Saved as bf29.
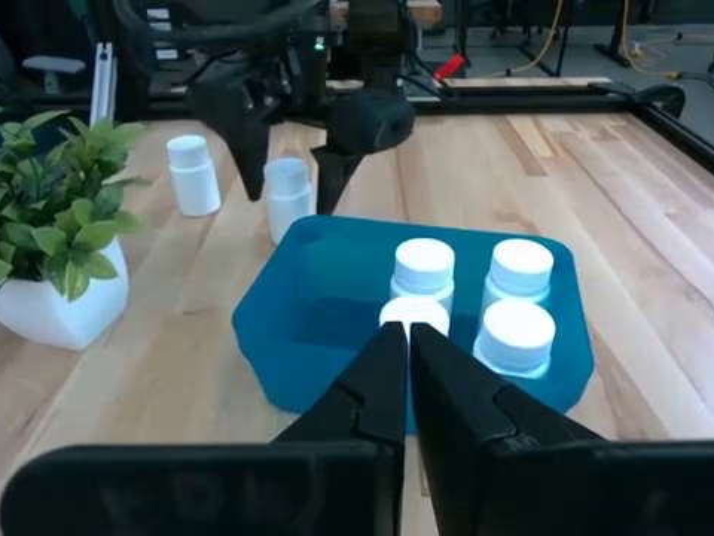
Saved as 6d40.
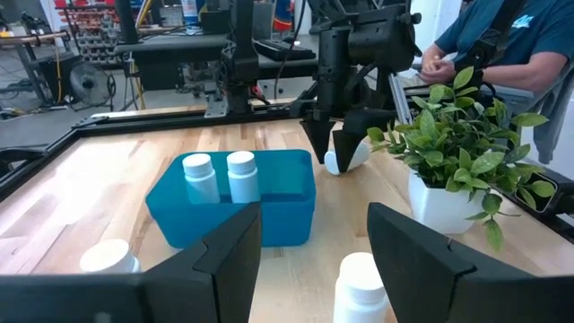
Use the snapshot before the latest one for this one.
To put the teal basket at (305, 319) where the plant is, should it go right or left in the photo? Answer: left
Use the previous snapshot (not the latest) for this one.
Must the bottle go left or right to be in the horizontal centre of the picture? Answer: right
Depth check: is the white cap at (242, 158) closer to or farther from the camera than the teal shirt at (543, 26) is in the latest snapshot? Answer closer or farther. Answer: closer
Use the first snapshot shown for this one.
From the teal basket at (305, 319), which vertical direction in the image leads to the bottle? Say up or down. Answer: up
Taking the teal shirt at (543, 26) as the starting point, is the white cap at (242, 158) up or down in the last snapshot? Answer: down
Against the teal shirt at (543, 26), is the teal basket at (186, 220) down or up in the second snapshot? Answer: down
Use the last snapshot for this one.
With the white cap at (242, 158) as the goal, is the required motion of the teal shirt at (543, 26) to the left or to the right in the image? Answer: left
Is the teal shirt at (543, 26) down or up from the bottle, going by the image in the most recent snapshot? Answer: up
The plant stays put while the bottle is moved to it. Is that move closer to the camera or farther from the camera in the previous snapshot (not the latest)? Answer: closer
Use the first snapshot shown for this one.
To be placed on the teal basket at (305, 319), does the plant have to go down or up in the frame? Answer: down
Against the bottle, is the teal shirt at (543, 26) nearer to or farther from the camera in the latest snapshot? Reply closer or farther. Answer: farther
